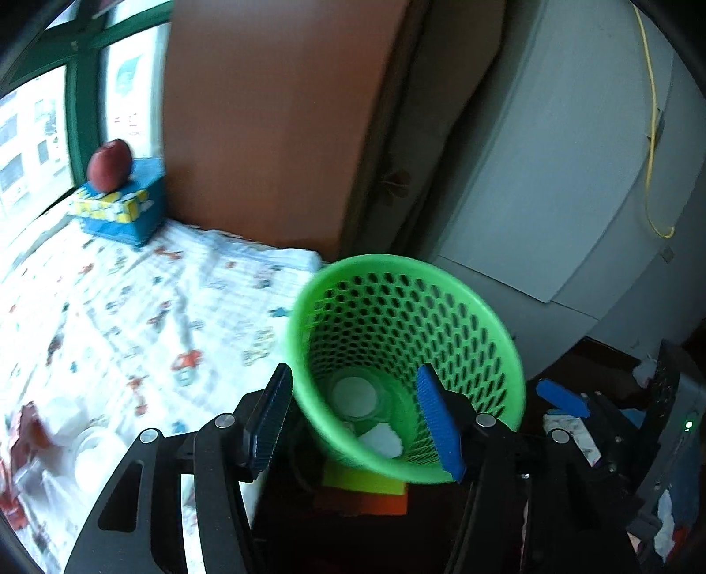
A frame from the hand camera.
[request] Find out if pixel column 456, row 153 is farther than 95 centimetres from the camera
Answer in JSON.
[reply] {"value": false}
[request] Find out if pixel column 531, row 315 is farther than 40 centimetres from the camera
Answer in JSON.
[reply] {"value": true}
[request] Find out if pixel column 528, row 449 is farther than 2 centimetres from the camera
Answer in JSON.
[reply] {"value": true}
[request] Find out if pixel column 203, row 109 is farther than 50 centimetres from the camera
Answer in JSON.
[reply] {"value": false}
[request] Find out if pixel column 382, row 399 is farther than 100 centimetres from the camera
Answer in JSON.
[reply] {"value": false}
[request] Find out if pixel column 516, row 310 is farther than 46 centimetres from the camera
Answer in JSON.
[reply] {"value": true}
